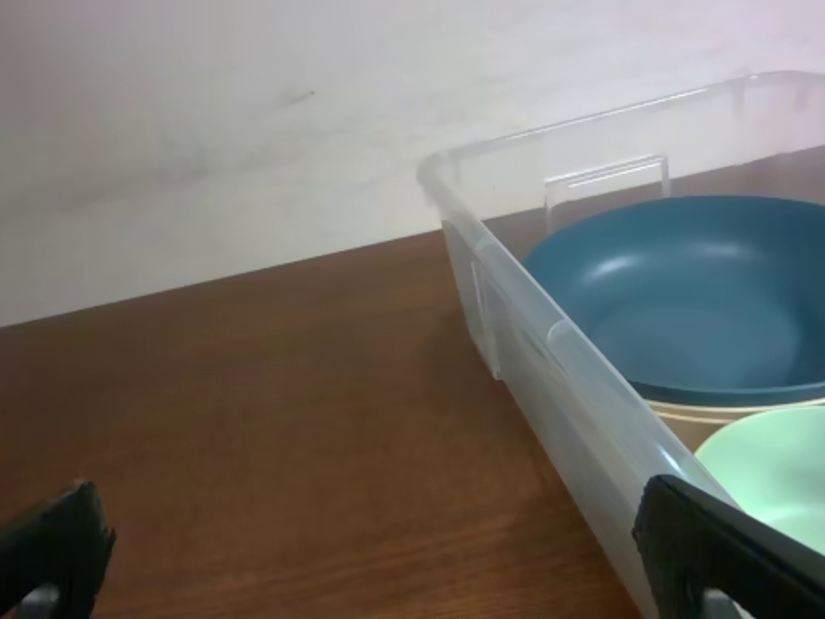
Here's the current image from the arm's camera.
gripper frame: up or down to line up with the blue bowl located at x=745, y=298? down
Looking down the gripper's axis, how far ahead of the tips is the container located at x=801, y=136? 33.0 cm
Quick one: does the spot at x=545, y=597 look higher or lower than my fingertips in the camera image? lower
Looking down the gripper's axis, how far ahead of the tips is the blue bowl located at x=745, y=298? 25.1 cm
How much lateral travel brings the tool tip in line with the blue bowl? 23.4 cm right
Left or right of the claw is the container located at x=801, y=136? right
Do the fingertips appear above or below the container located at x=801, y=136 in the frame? below
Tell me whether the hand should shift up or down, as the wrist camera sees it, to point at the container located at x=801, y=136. up
